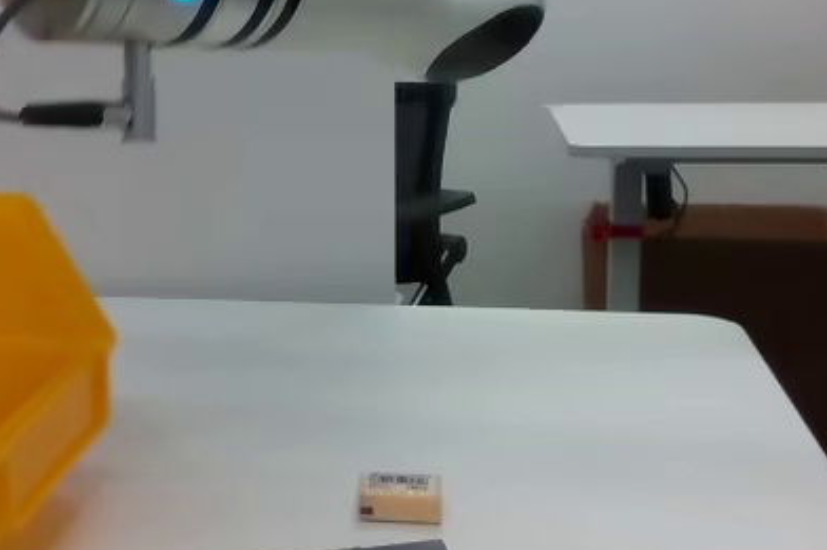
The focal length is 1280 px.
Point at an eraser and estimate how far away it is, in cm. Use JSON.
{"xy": [401, 498], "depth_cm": 48.6}
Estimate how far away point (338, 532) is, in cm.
48.4
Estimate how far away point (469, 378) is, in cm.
65.2
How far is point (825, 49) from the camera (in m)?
2.61
